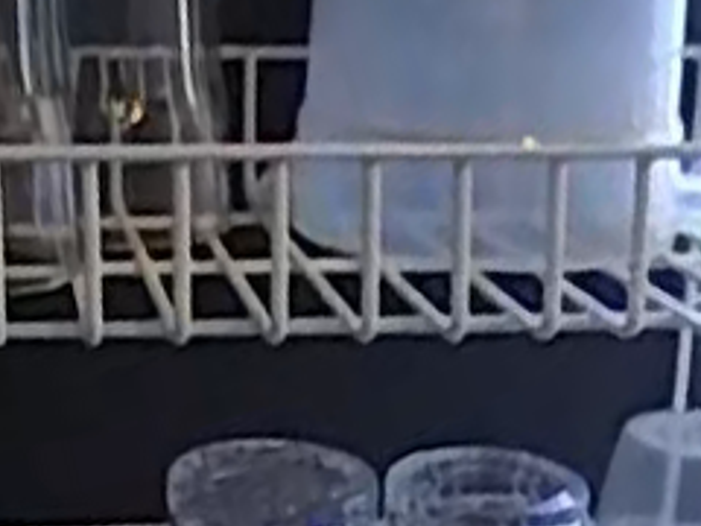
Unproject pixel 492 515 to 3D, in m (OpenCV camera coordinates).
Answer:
(0.055, 0.099, 0.721)

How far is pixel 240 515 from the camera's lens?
66.4 centimetres

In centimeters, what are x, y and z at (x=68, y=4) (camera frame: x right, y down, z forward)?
(-9.8, -9.0, 63.4)

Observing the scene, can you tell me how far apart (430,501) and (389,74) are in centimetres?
16.7

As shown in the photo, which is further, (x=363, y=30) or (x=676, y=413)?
(x=676, y=413)

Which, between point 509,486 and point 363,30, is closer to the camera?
point 363,30

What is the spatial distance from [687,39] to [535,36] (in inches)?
3.59

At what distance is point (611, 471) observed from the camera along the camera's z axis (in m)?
0.73

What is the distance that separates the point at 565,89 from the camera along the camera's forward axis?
721mm

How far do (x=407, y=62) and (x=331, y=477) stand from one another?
0.16 metres

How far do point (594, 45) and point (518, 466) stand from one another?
0.545 feet

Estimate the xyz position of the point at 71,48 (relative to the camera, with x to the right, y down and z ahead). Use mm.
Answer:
(-100, -77, 654)

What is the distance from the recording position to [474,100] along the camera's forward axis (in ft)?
2.24

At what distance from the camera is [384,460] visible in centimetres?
71.1

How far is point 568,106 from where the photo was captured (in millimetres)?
721

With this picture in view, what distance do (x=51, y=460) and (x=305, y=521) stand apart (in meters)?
0.11

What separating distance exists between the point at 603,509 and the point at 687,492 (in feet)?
0.15

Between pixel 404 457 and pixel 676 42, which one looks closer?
pixel 676 42

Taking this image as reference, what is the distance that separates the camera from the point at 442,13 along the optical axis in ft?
2.18

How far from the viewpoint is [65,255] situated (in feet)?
1.93

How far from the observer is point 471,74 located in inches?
26.87
